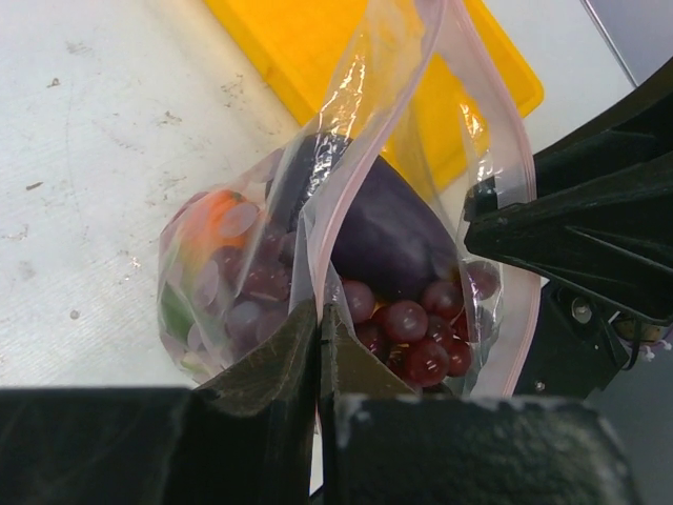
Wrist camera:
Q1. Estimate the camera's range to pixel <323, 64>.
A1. 476 mm

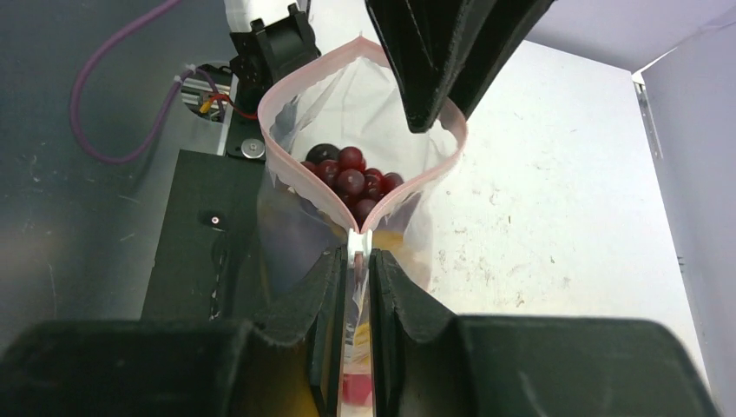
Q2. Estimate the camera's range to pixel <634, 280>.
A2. 625 mm

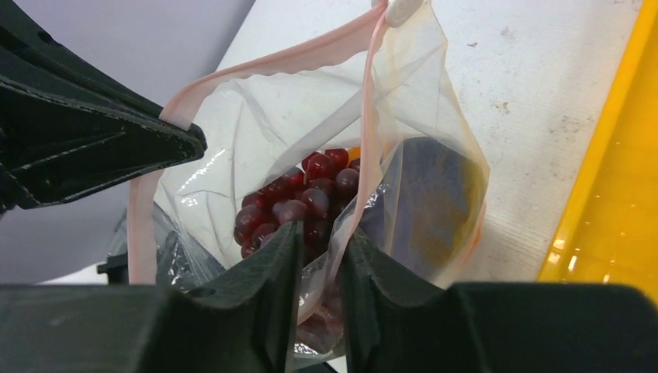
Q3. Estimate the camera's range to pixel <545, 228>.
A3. 322 mm

